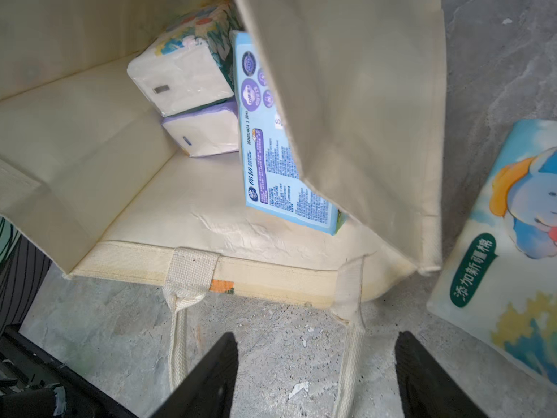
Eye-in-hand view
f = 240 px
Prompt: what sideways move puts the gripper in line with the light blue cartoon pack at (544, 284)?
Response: right 131 millimeters

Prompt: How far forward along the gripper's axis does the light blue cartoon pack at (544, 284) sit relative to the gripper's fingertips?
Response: 43 millimeters

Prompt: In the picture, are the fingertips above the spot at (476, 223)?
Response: no

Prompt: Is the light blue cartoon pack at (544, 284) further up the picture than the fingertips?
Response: yes

